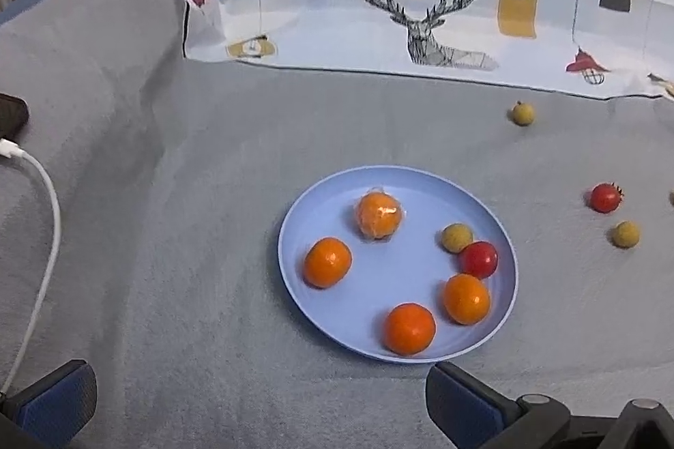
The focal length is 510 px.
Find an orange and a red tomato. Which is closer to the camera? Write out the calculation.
Orange: pixel (409, 324), depth ≈ 34.2 cm
Red tomato: pixel (477, 259), depth ≈ 38.3 cm
Compare the depths: 34.2 < 38.3
Closer: orange
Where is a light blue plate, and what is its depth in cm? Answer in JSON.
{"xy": [402, 269], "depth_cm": 40.2}
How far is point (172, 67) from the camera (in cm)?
51.9
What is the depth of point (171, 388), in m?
0.348
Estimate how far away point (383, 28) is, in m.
0.647
